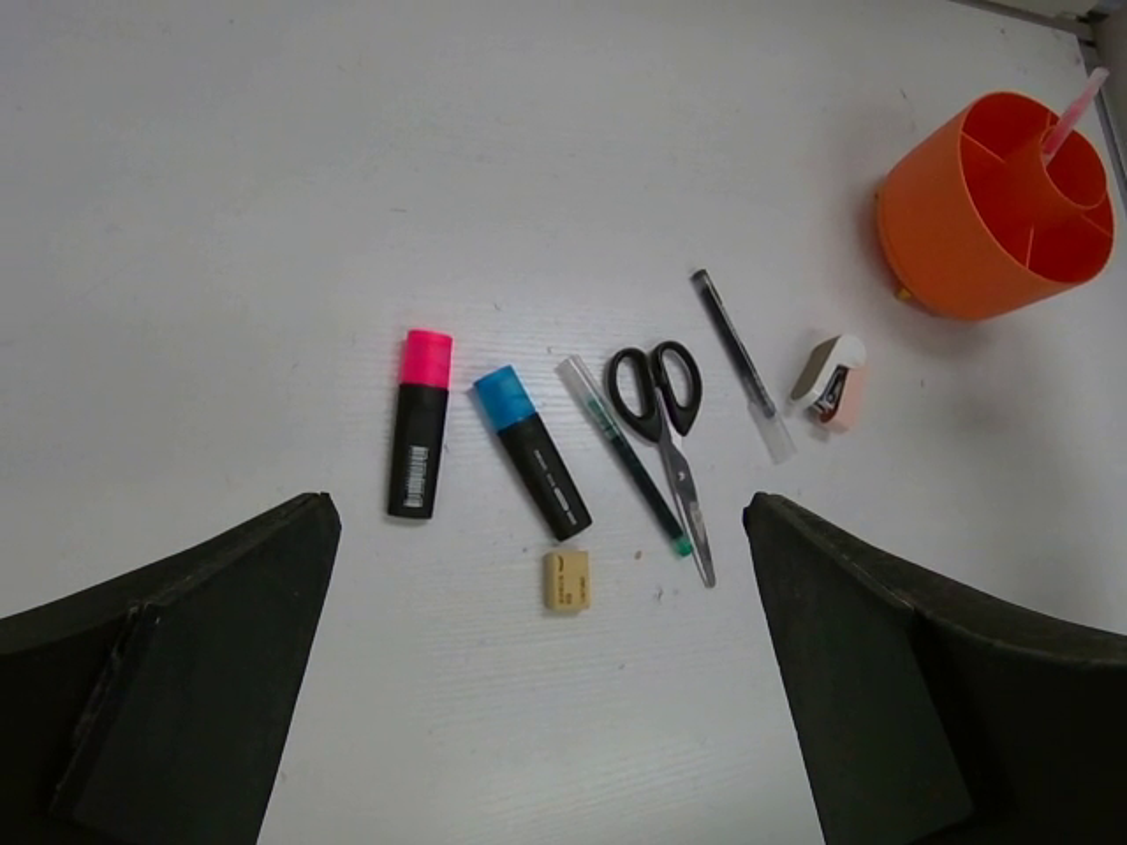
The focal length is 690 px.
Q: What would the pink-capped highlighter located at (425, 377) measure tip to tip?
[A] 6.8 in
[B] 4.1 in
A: [B]
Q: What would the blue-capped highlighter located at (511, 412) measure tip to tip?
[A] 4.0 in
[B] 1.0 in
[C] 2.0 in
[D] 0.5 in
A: [A]
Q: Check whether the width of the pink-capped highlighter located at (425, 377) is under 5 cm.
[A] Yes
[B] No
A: [A]
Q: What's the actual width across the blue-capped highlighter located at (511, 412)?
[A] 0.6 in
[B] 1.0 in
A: [B]
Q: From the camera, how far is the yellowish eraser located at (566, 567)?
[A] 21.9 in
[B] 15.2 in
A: [B]
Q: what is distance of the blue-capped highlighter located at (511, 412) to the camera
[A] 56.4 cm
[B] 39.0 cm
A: [B]
